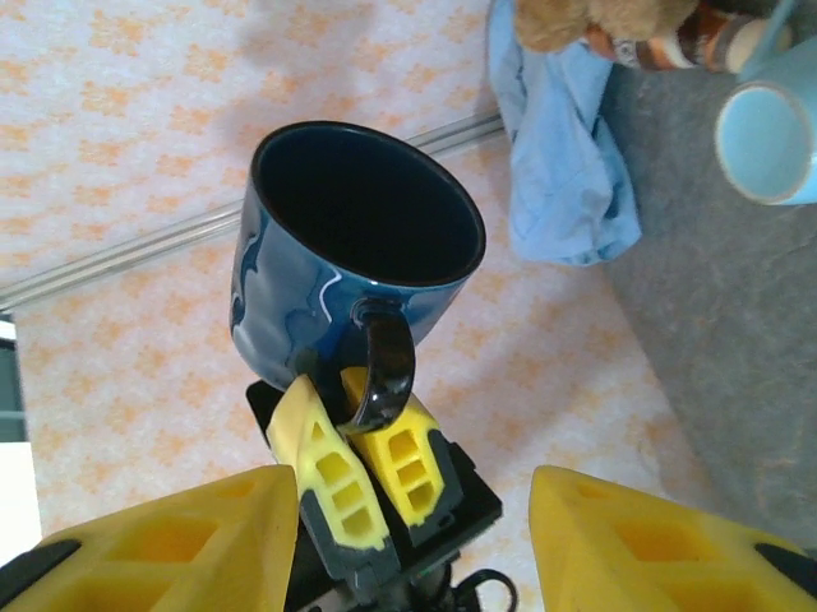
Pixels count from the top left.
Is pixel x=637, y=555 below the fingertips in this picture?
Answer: Yes
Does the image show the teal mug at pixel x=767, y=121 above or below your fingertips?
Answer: Above
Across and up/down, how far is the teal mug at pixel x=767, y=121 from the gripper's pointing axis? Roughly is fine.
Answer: Right by 16 centimetres, up by 5 centimetres
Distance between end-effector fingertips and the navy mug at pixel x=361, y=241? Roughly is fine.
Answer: 16 centimetres
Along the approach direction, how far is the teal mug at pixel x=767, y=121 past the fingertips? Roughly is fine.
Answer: 17 centimetres
